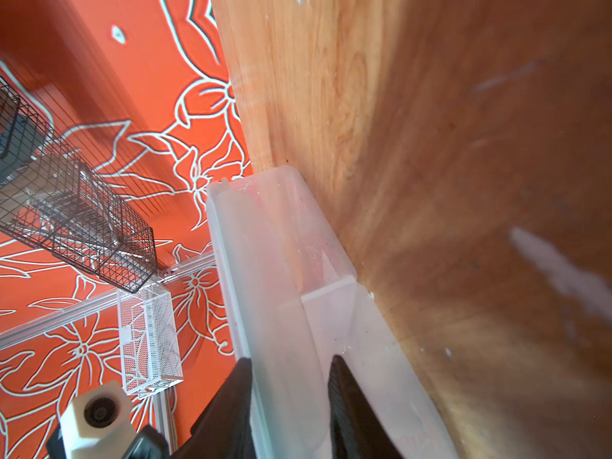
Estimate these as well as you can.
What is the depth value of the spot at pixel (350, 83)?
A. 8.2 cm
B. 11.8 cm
A. 8.2 cm
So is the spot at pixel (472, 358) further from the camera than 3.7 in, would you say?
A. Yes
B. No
B. No
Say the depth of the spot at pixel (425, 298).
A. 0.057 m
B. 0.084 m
B. 0.084 m
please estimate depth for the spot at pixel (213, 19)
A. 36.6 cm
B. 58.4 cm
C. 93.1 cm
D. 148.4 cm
A. 36.6 cm
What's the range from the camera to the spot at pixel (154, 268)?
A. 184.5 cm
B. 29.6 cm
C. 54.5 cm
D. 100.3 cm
C. 54.5 cm
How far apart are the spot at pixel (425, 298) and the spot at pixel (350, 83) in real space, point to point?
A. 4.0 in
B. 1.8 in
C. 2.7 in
C. 2.7 in
